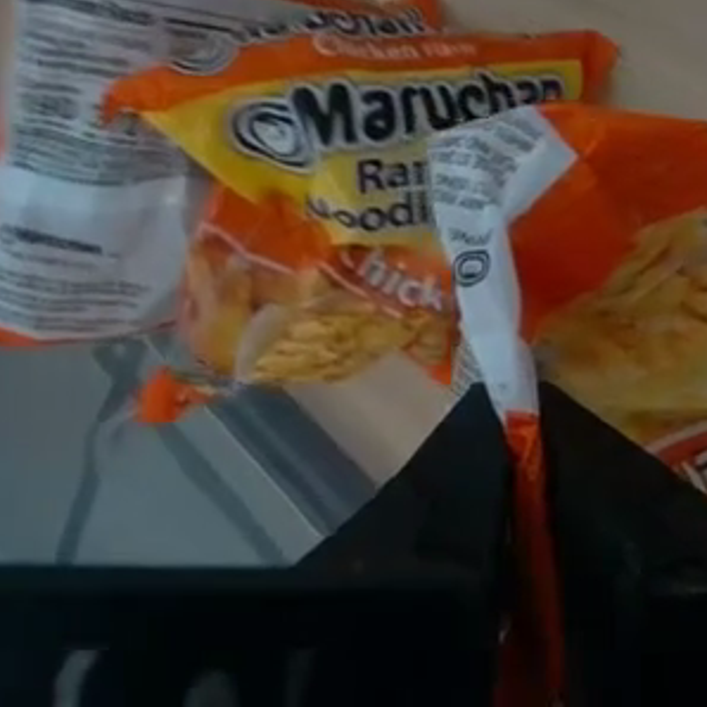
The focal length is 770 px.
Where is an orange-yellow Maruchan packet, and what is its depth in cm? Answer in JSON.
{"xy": [618, 259], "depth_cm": 11.2}
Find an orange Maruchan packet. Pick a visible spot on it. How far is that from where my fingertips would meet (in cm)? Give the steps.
Where the fingertips would meet: at (527, 422), depth ≈ 11.0 cm
Orange Maruchan packet: at (316, 290), depth ≈ 19.1 cm
Ahead = object depth - fingertip depth = 19.1 - 11.0 = 8.1 cm
Right of the fingertips ≈ -4.5 cm
Down from the fingertips ≈ -1.8 cm
Straight-line distance = √(ahead² + right² + down²) = √(8.1² + (-4.5)² + (-1.8)²) = 9.4 cm
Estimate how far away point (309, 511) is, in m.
0.286
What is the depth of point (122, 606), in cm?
3.4
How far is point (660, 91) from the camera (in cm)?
20.4
